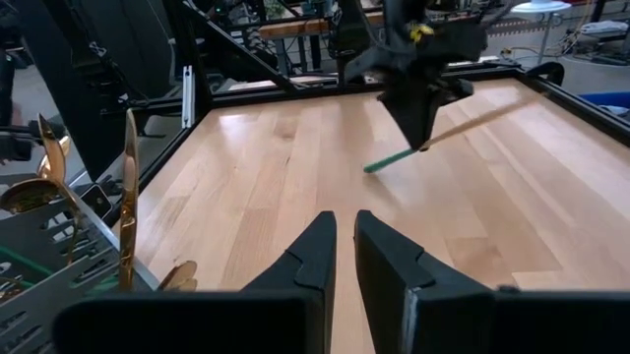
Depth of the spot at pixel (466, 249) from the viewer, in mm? 322 mm
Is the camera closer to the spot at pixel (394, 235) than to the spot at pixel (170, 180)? Yes
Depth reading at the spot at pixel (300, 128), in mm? 625 mm
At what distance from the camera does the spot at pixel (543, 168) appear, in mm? 416 mm
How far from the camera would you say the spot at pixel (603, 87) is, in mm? 2526 mm
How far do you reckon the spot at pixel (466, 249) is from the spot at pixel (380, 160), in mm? 196 mm
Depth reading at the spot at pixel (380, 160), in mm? 483 mm
